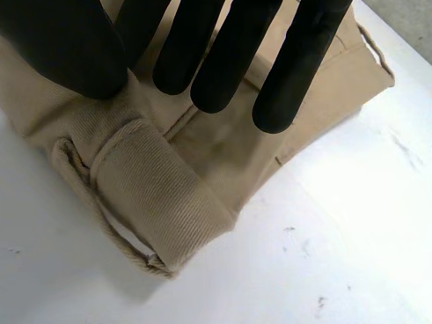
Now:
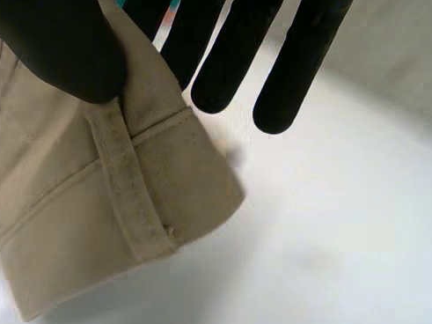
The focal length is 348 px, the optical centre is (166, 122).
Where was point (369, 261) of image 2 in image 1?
hidden
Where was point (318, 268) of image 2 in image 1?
hidden
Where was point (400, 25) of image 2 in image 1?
out of view
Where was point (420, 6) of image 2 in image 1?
out of view
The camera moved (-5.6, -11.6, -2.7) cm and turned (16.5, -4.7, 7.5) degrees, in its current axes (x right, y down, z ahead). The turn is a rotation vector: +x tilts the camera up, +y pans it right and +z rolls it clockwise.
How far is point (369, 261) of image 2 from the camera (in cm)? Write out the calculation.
Same point in image 1: hidden, so can't triangulate
Estimated depth ≈ 32.1 cm
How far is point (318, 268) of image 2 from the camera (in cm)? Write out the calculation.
Same point in image 1: hidden, so can't triangulate
Estimated depth ≈ 29.1 cm
